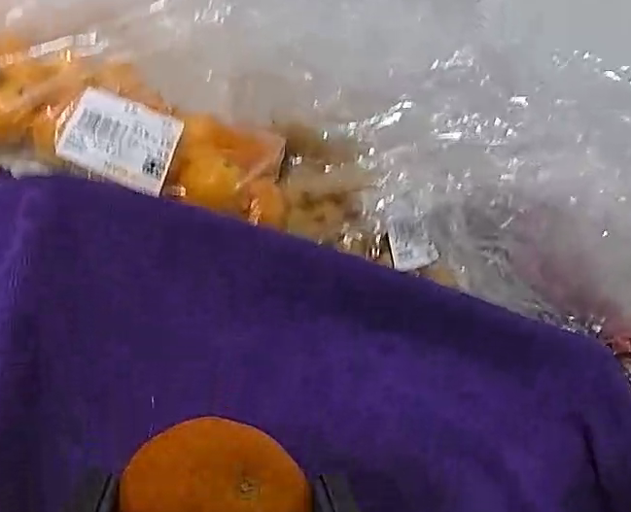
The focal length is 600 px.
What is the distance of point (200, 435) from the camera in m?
0.108

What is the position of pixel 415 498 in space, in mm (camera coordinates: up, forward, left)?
(-92, 216, -41)

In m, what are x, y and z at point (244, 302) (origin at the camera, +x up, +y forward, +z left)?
(-0.019, 0.240, 0.029)

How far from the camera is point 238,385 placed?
215mm

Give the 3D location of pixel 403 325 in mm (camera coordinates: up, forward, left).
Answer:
(-32, 278, -41)

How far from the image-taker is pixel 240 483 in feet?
0.332

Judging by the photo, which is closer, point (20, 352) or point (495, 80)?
point (20, 352)

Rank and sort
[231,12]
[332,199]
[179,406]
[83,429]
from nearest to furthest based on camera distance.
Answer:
1. [83,429]
2. [179,406]
3. [231,12]
4. [332,199]

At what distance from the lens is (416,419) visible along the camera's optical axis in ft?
0.822

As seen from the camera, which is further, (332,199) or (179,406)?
(332,199)

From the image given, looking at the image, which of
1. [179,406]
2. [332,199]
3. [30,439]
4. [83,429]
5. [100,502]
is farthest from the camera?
[332,199]

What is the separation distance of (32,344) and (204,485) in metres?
0.082

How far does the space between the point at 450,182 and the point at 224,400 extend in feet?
0.564

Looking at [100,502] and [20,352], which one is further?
[20,352]

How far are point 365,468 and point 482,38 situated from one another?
9.37 inches

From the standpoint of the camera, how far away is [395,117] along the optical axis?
31.7 centimetres

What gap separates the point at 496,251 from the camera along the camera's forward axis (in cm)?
32.4

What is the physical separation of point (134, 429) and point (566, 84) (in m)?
0.265

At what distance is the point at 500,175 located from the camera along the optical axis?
0.308 metres

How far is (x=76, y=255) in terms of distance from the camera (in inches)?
7.53

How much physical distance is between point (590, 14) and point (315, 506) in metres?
0.413

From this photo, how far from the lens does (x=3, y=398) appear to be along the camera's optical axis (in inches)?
5.15

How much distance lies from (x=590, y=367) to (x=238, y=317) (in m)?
0.219
